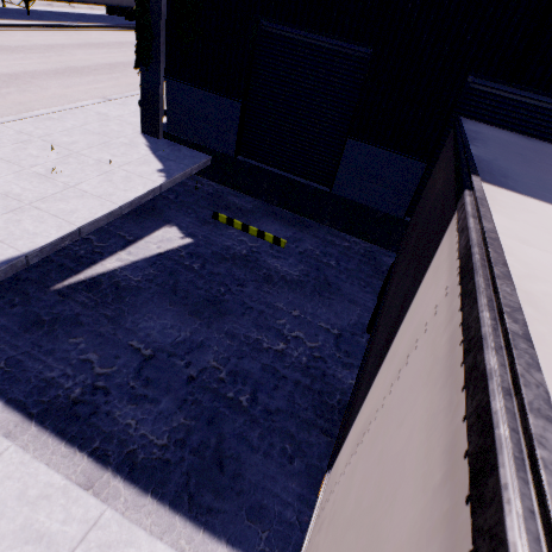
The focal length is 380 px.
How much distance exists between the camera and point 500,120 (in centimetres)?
815

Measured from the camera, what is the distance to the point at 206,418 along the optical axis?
17.5 ft

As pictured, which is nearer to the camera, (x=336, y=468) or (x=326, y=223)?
(x=336, y=468)

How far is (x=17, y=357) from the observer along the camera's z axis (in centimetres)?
545

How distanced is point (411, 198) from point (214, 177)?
226 inches

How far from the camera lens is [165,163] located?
10.2 m

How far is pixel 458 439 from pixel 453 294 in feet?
2.82

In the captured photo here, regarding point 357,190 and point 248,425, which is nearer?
point 248,425

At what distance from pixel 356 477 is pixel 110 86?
59.0 ft

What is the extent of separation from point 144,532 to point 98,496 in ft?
3.10

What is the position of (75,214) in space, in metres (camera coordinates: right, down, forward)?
(-3.96, -1.22, 7.50)

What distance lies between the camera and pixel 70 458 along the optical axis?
4508mm

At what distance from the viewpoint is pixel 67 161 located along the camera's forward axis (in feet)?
30.2

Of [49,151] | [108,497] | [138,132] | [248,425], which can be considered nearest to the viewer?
[108,497]

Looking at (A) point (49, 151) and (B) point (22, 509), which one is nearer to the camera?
(B) point (22, 509)

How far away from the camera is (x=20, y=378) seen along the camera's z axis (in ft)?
17.0

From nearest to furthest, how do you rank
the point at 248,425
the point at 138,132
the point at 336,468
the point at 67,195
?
1. the point at 336,468
2. the point at 248,425
3. the point at 67,195
4. the point at 138,132

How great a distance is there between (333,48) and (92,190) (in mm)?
6390

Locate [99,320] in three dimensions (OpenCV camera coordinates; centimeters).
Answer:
(-295, 74, 638)

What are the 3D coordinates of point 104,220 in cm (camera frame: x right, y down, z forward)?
(-352, -114, 778)

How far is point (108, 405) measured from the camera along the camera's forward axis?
517 cm

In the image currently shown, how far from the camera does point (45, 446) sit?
4.56 meters

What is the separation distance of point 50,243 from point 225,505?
5.19 m
